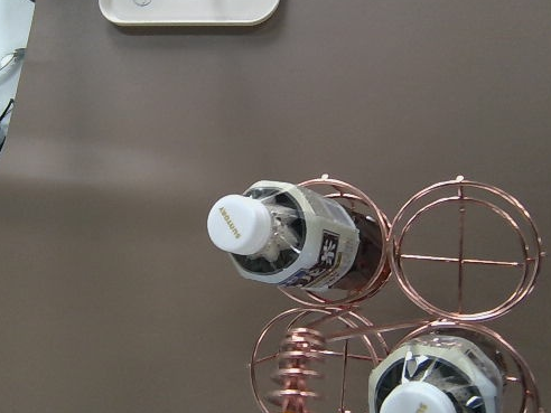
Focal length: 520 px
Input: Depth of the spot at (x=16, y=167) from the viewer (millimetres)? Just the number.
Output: 607
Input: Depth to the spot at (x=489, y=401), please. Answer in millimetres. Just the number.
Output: 281
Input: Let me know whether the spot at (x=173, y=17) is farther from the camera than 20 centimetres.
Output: yep
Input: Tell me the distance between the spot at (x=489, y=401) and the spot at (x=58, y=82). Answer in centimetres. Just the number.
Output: 56.2
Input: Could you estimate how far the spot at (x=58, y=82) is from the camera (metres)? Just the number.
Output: 0.616
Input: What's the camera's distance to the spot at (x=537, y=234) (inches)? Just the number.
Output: 20.2
